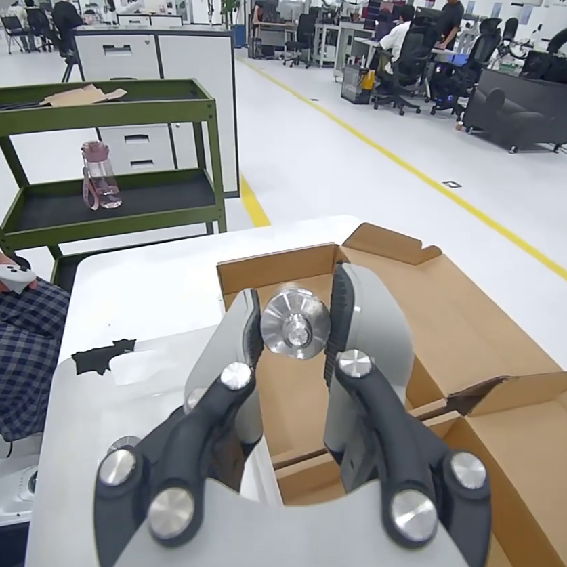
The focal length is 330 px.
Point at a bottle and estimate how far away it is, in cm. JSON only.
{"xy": [99, 183], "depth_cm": 107.5}
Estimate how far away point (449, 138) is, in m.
3.311
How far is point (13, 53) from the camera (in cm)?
431.1
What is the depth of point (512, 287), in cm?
156.5
